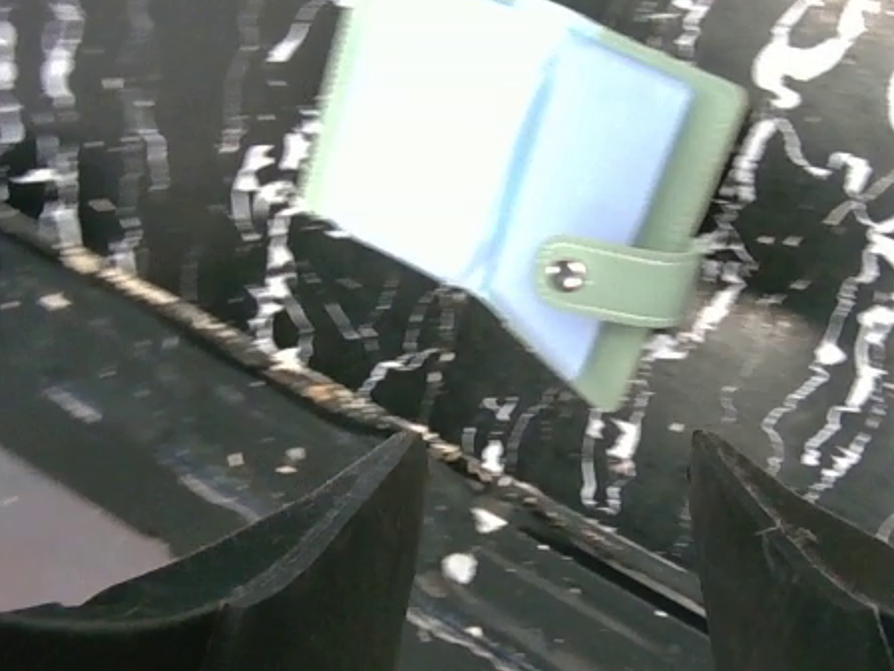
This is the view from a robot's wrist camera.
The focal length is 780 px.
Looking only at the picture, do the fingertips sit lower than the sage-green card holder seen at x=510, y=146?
yes
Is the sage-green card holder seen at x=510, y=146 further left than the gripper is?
yes
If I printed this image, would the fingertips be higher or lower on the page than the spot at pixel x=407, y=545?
higher
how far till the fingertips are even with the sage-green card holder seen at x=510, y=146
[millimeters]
142
